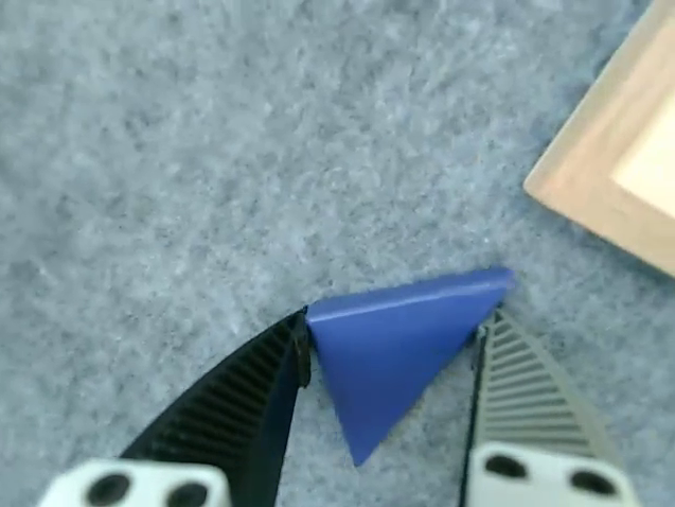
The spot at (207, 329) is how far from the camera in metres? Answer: 0.119 m
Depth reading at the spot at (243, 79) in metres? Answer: 0.095 m
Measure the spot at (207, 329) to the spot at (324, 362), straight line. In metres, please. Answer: 0.031 m
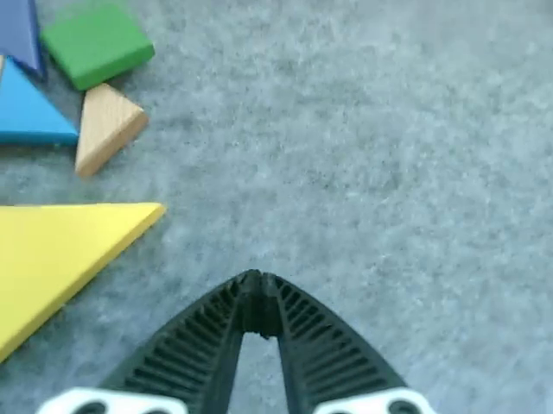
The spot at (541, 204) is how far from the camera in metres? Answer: 0.178 m
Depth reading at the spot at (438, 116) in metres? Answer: 0.186 m
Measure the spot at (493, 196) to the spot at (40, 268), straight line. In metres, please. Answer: 0.184 m
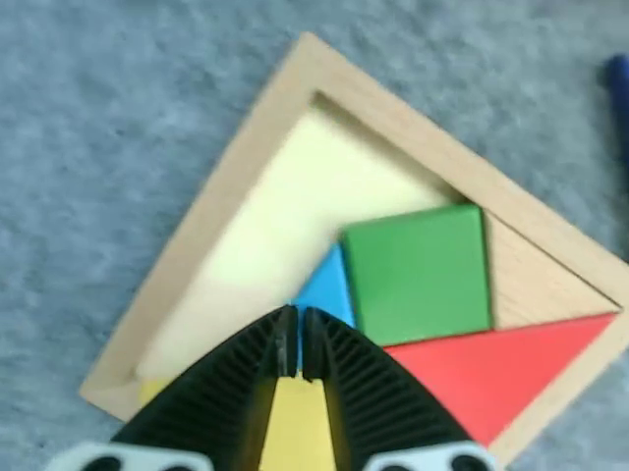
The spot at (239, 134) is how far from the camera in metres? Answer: 0.108 m
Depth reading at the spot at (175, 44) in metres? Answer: 0.110 m
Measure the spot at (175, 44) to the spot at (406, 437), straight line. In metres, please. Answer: 0.103 m
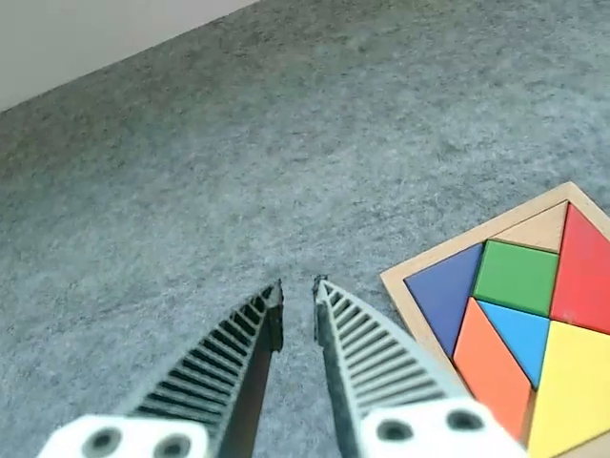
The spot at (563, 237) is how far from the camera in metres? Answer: 0.226 m
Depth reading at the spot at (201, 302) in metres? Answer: 0.275 m
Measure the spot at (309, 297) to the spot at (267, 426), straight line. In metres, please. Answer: 0.073 m
